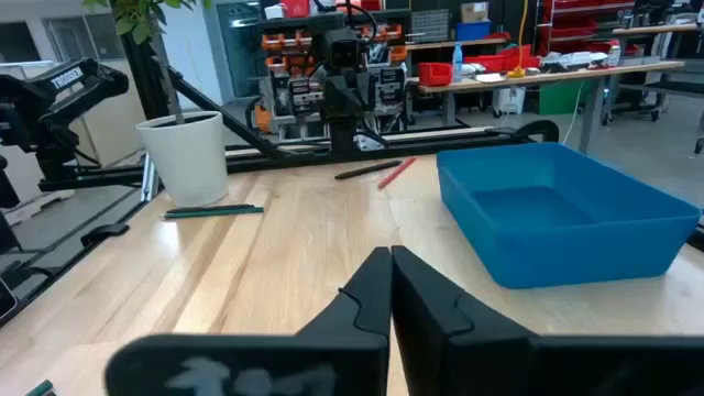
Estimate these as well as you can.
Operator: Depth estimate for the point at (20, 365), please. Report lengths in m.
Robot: 0.303 m
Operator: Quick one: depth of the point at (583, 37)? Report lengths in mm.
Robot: 3602 mm
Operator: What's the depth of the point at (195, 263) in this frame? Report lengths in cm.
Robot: 43.1 cm
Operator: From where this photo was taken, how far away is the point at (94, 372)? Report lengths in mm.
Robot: 289 mm
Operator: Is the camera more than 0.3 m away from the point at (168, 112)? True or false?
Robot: True
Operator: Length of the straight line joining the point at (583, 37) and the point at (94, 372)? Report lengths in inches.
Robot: 179.7 in
